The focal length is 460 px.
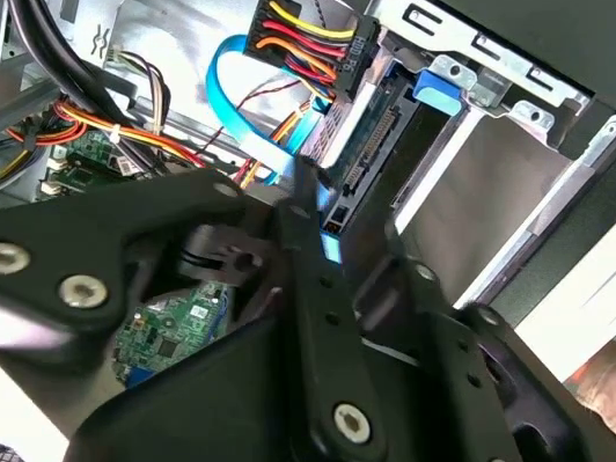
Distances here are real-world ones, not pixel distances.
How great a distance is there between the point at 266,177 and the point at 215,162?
0.08 m

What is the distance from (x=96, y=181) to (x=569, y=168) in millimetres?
277

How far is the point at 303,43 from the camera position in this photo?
152 mm

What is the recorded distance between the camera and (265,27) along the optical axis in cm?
16.1

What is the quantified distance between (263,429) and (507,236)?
0.16m

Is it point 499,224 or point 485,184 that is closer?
point 499,224

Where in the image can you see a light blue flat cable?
(226, 107)

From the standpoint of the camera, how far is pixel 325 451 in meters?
0.06

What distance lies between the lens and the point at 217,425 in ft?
0.21

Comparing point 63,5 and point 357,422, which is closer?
point 357,422

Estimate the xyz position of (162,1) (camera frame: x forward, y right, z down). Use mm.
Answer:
(284, -91, -144)

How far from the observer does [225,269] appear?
111 mm

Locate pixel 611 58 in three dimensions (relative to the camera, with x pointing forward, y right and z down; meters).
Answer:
(0.142, 0.094, -0.053)

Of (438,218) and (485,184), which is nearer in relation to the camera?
(485,184)

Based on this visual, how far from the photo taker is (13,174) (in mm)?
309

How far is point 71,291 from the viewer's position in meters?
0.07

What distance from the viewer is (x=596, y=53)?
0.14 meters

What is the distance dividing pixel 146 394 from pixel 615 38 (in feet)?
0.53
